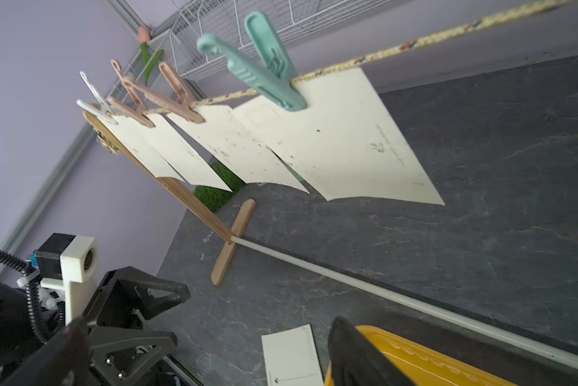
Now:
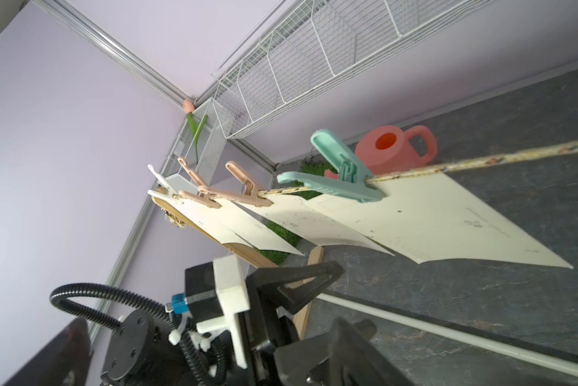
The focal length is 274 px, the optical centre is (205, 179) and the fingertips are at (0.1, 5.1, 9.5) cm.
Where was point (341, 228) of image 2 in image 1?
[266, 157]
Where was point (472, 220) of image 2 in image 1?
[377, 142]
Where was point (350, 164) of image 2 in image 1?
[279, 61]
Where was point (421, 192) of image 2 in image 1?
[339, 100]
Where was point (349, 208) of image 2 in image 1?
[273, 123]
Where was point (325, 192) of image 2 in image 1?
[248, 80]
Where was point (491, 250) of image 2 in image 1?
[383, 184]
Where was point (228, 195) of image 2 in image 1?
[158, 100]
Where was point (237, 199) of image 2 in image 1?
[168, 108]
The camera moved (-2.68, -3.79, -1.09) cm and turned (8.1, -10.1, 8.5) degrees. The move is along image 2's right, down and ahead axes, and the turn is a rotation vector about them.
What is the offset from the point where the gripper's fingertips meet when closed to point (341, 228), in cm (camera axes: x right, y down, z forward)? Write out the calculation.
In image 1: (266, 157)
Lens distortion: small, but non-square pixels can throw off triangulation
Depth by eye ≈ 25.8 cm
Right of the camera ≈ 12.7 cm
Down from the camera ≈ 4.3 cm
Offset = (right, down, depth) − fingertips = (12.7, 4.3, 25.8) − (0.1, 5.1, 9.5) = (12.6, -0.8, 16.3) cm
If I closed now, would that point be between the fingertips? no
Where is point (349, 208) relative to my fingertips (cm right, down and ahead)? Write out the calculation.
In image 1: (273, 123)
Lens distortion: small, but non-square pixels can throw off triangulation
Depth by eye ≈ 21.3 cm
Right of the camera ≈ 11.2 cm
Down from the camera ≈ 2.1 cm
Offset = (right, down, depth) − fingertips = (11.2, 2.1, 21.3) − (0.1, 5.1, 9.5) = (11.1, -3.0, 11.8) cm
If I closed now, would that point be between the fingertips? no
